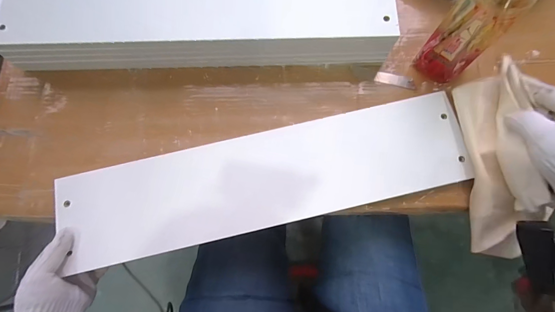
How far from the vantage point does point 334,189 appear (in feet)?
1.224

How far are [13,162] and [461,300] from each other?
1.377 meters

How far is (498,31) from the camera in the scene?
0.316 m

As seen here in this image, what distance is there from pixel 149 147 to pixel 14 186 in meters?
0.187

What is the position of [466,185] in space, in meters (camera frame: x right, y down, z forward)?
(0.257, 0.041, 0.381)

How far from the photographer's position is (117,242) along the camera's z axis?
14.45 inches

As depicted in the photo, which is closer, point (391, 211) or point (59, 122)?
point (391, 211)

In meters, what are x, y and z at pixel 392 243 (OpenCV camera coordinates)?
(0.179, 0.136, 0.436)

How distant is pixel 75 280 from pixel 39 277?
0.047 m

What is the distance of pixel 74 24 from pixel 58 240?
33.3cm

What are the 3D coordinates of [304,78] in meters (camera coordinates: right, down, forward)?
(0.041, -0.119, 0.428)

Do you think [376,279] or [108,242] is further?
[376,279]

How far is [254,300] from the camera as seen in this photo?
1.383 feet

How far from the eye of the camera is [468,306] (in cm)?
105.0

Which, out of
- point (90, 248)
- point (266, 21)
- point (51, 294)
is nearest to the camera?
point (51, 294)

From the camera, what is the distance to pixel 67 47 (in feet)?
1.436

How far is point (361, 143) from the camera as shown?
39.3 cm

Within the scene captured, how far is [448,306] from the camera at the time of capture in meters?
1.095

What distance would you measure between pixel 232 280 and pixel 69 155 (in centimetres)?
30.5

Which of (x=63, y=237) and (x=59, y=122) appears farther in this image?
(x=59, y=122)

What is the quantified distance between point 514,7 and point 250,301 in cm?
48.9

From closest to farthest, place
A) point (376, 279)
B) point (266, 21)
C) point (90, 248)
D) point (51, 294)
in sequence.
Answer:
point (51, 294) < point (90, 248) < point (376, 279) < point (266, 21)

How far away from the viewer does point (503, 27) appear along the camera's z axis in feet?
1.018
